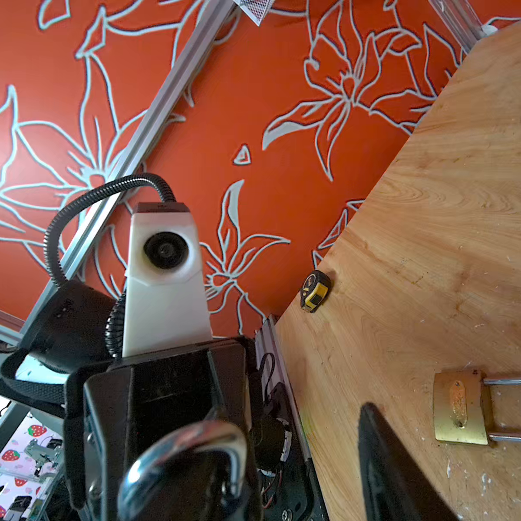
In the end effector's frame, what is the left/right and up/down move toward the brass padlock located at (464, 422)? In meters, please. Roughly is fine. Right: 0.15 m, down: 0.15 m
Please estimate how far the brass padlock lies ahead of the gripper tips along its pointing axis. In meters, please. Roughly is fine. 0.10 m
